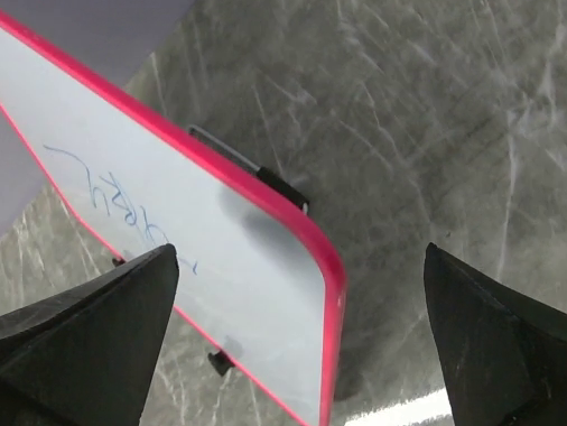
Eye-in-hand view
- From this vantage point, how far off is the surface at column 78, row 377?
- Approx. 9.2 centimetres
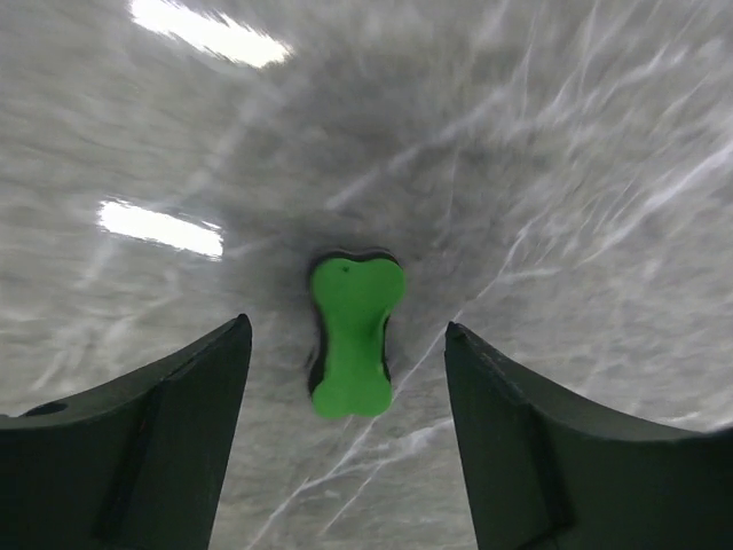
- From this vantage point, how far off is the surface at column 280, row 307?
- Approx. 19.5 centimetres
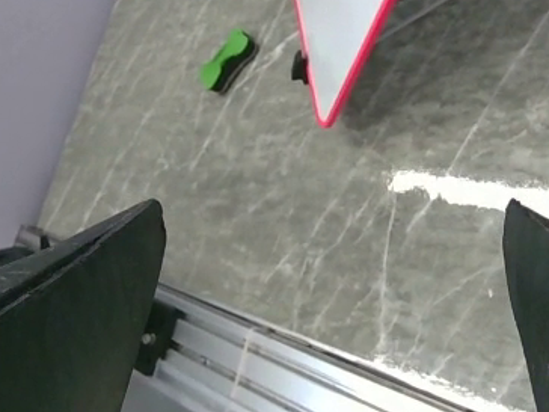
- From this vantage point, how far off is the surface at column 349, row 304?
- Approx. 49.0 centimetres
